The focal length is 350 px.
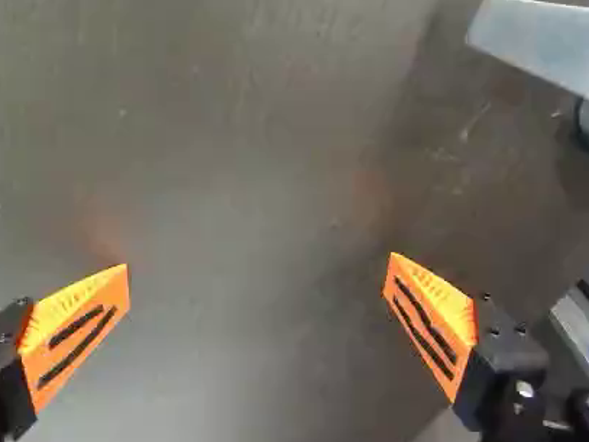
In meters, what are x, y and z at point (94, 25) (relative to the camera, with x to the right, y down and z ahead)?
(-0.072, -0.071, 0.111)

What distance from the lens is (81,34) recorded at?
0.364 ft

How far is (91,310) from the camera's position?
5.79 inches

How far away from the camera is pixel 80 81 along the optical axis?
0.393ft

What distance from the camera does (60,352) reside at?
0.407 feet

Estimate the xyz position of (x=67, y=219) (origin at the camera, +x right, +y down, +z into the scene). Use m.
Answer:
(-0.108, 0.000, 0.153)

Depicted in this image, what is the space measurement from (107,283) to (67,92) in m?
0.087

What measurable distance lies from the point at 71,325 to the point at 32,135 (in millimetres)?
78

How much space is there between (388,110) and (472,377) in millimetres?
109

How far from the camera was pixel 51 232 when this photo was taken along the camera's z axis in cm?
15.4

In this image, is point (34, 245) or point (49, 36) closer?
point (49, 36)

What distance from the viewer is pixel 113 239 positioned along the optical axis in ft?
0.534

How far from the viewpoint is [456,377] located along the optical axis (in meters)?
0.137

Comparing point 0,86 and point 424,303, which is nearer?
point 0,86

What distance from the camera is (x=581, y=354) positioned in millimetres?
579

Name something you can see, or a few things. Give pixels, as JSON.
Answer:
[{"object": "dark door", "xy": [193, 70]}]

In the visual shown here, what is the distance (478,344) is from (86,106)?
16.7cm
